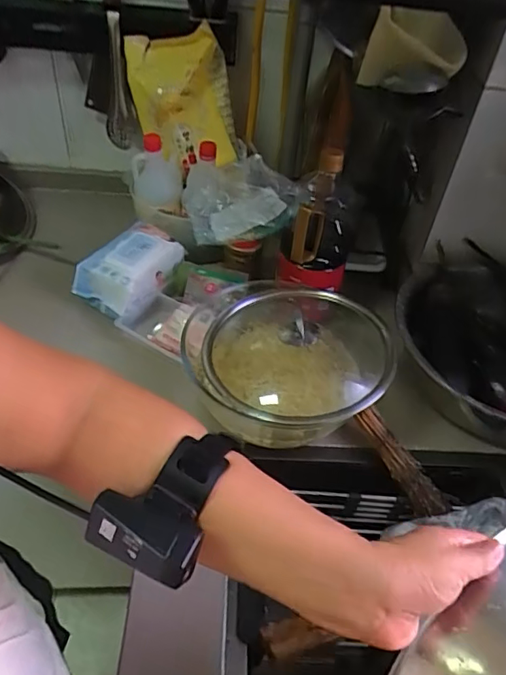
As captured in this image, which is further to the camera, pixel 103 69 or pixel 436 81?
pixel 103 69

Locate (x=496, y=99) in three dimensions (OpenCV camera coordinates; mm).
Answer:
(354, -347, 757)

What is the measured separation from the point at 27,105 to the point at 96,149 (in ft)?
0.474

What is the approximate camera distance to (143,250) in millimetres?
850

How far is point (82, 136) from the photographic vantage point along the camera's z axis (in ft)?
3.410

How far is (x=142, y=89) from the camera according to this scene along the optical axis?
88.8cm

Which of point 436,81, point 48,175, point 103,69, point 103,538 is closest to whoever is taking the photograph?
point 103,538

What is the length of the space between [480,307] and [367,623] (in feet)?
2.241

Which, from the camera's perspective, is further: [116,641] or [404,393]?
[116,641]

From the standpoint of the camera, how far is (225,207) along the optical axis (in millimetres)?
881

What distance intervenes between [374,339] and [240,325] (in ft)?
0.724

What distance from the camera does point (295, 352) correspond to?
734 mm

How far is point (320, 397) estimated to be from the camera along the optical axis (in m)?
0.721

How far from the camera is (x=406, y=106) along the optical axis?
70.6 centimetres

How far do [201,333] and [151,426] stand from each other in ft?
1.498

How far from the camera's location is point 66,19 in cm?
87.2

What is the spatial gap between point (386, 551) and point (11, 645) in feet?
0.838

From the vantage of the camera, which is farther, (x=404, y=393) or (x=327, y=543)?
(x=404, y=393)

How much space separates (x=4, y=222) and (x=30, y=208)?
0.193 ft

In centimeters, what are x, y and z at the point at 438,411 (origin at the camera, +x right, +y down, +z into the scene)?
(27.4, 10.9, 76.8)

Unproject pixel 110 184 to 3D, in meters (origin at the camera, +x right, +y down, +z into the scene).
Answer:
(-0.291, -0.314, 1.066)

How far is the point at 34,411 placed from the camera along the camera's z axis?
31.9 centimetres

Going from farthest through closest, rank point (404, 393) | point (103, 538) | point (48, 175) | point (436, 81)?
1. point (48, 175)
2. point (404, 393)
3. point (436, 81)
4. point (103, 538)
